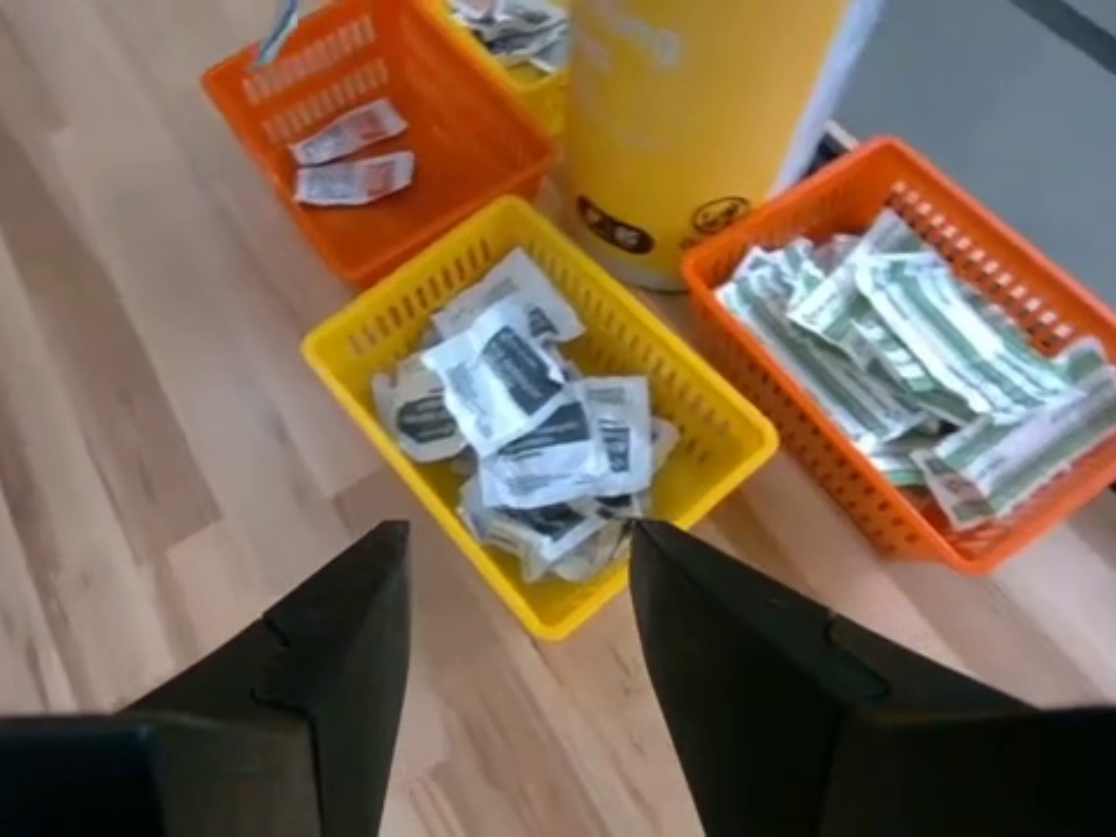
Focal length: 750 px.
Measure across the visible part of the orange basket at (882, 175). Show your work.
True span: about 15.2 cm
Opposite edges: (789, 194), (1075, 508)
Span in pixels = sqrt((1075 - 789)^2 + (508 - 194)^2) = 425 px
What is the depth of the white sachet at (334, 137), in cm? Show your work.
True span: about 6.0 cm
Opposite edges: (294, 153), (396, 114)
Span in pixels = sqrt((396 - 294)^2 + (153 - 114)^2) = 109 px
Depth = focal length * true span / span in pixels = 750 * 6.0 / 109 = 41.3 cm
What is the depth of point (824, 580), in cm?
30.0
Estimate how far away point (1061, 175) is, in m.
1.320
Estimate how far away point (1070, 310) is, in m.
0.278
